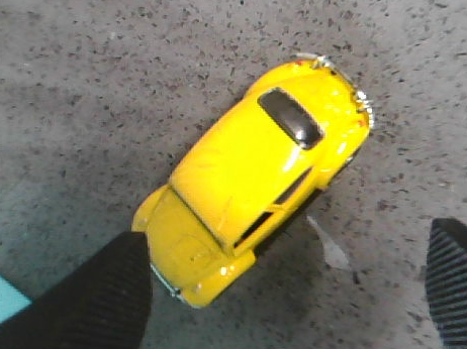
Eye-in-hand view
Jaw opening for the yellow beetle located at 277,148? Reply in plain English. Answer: About 4.5 cm, judging by the image.
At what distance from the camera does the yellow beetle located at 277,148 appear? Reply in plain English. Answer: Around 17.3 cm.
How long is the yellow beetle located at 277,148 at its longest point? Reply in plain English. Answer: Maybe 10.8 cm.
